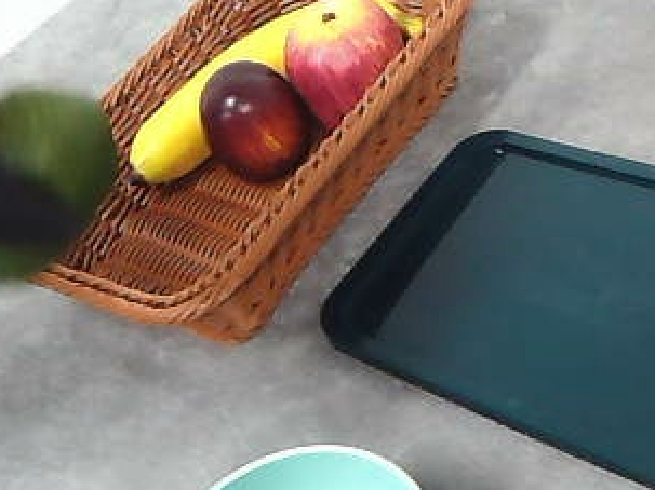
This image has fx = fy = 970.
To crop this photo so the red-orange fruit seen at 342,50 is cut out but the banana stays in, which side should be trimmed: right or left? right
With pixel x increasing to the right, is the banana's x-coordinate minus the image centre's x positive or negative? negative
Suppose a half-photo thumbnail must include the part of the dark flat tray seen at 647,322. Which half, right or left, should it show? right
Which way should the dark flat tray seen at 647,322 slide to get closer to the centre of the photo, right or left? left
